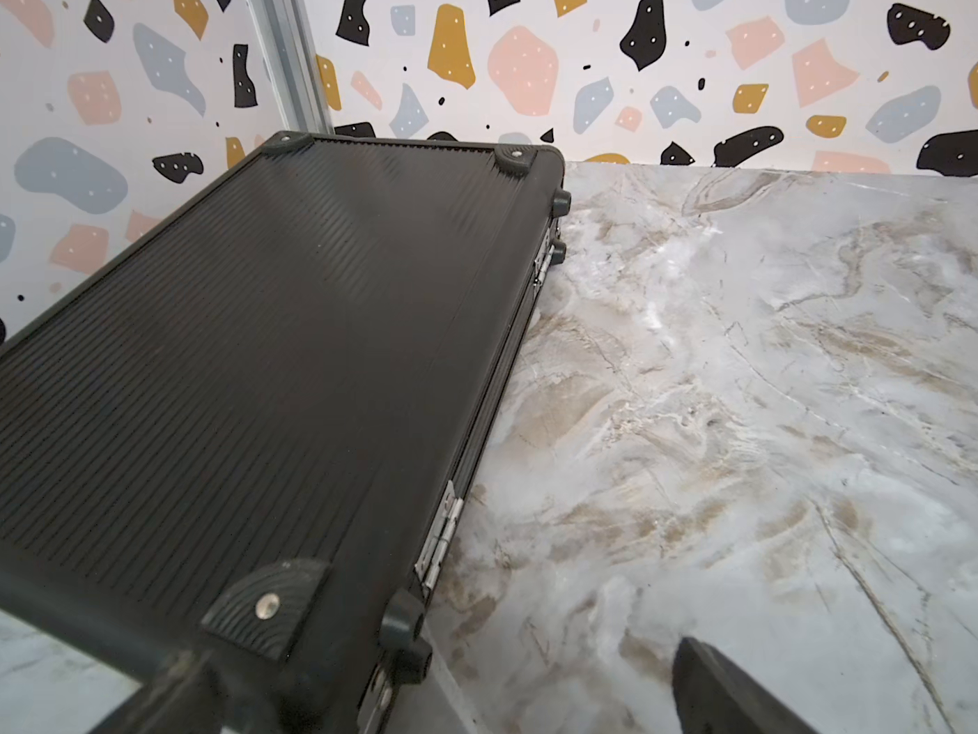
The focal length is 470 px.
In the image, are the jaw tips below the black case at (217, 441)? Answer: yes
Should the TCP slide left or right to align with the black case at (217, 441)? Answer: left
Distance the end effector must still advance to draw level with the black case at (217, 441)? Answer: about 0.075 meters
